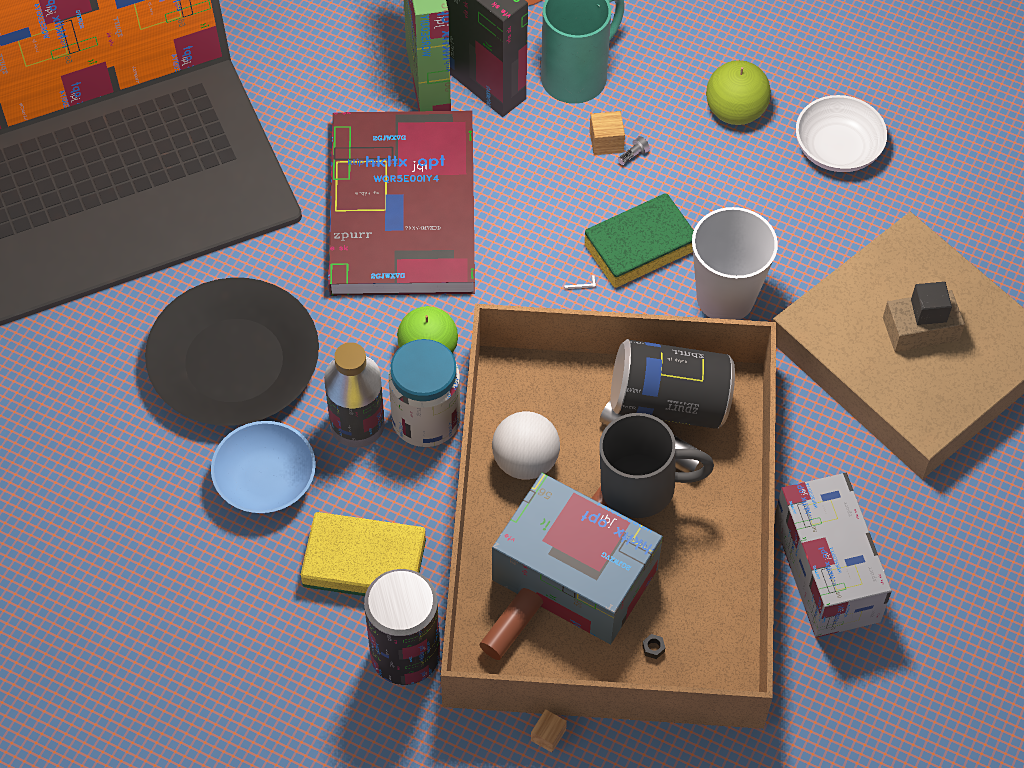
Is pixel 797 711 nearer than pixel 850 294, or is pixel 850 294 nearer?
pixel 797 711

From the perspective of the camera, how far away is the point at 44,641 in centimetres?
208.6

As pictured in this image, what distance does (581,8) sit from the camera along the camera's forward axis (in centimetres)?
238.2

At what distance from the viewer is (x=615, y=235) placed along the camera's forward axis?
2.294 m

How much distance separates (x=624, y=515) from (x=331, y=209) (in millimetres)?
470

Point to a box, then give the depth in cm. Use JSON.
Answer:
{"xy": [576, 557], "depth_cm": 205.1}

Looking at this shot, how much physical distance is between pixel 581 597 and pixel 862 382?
379 millimetres

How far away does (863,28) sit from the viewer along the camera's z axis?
97.27 inches

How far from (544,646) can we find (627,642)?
0.079m

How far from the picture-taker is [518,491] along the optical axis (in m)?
2.168

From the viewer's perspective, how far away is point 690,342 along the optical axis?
7.279ft

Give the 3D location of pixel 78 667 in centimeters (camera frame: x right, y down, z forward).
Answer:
(-40.9, 26.7, 207.3)

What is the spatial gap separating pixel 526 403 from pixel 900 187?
19.08 inches

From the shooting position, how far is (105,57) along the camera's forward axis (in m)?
2.351

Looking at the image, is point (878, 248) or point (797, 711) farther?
point (878, 248)

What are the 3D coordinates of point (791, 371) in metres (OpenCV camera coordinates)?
(0.285, -0.013, 2.243)

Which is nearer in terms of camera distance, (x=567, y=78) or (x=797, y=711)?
(x=797, y=711)

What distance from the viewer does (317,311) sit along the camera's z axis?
89.59 inches
